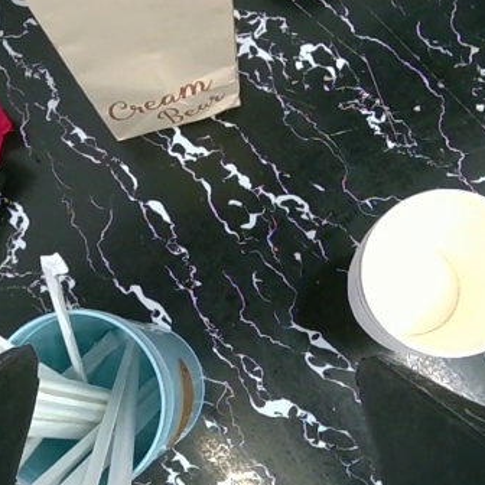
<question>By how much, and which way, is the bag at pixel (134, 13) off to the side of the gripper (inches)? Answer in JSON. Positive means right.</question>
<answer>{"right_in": -1.6}</answer>
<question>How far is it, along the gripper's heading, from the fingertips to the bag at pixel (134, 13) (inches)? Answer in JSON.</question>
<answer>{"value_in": 10.0}</answer>
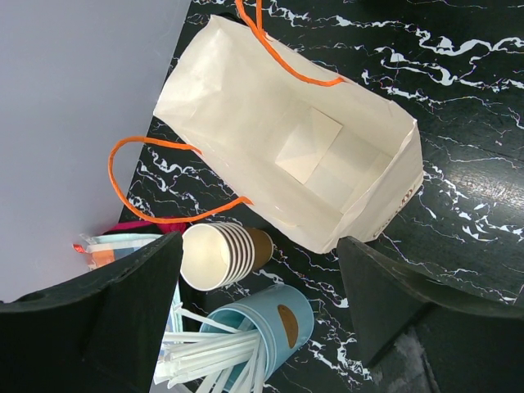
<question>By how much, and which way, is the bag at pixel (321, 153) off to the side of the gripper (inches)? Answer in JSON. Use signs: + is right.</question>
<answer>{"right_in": 3.6}</answer>
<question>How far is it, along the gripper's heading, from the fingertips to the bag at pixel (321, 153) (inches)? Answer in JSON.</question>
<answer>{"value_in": 12.0}</answer>
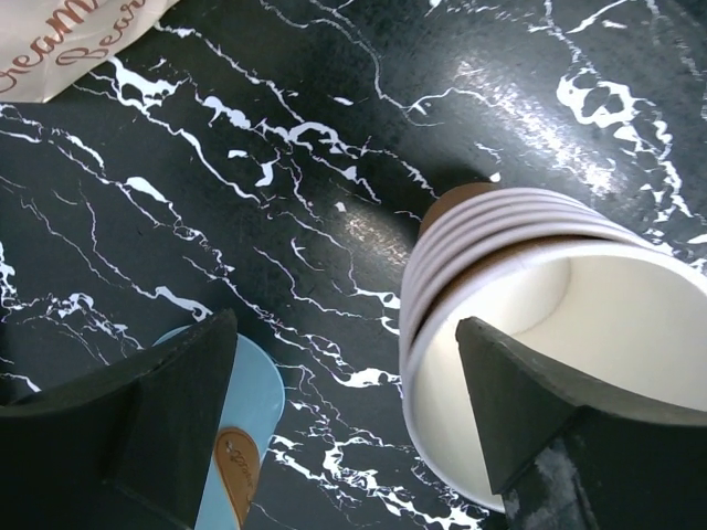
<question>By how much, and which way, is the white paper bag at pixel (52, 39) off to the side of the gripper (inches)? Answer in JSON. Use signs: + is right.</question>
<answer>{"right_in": -5.3}</answer>
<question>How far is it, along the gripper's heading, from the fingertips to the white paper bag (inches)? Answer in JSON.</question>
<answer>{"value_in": 4.6}</answer>
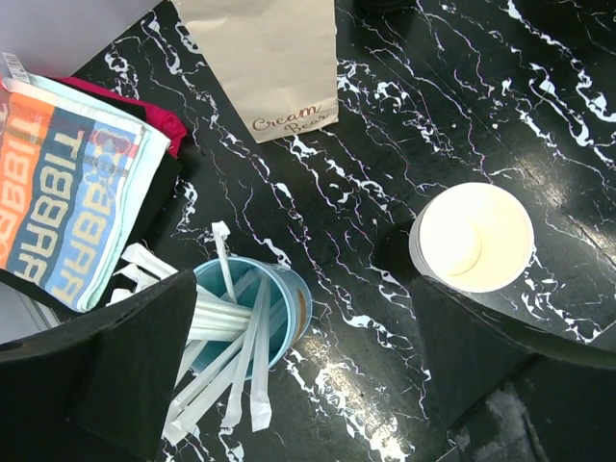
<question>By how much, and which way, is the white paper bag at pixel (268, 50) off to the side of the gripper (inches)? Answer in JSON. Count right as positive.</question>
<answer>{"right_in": -1.4}</answer>
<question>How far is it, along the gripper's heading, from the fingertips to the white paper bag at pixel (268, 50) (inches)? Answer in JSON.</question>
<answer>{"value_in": 9.5}</answer>
